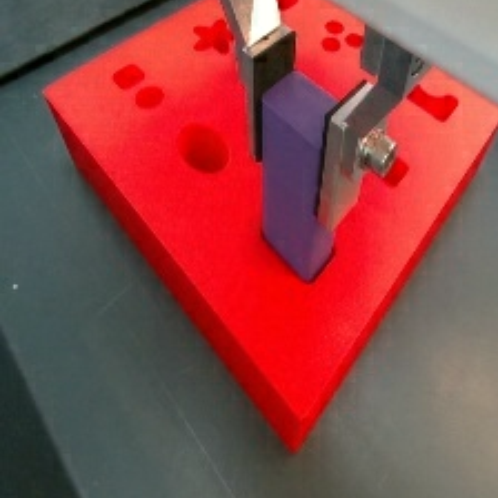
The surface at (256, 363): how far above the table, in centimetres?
Its height is 4.8 cm.
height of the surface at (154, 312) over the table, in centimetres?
It's 0.0 cm up.
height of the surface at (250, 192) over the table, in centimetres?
It's 4.9 cm up.
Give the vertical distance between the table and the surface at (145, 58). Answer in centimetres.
Its height is 4.9 cm.
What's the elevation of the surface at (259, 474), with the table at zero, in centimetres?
It's 0.0 cm up.
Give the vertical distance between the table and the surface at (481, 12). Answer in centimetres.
Its height is 16.3 cm.
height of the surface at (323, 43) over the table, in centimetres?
It's 4.8 cm up.
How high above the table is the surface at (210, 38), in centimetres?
Its height is 4.3 cm.
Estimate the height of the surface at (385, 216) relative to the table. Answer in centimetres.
It's 4.9 cm up.
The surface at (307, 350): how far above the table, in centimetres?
Its height is 4.8 cm.
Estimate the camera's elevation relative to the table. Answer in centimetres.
The camera is at 19.1 cm.
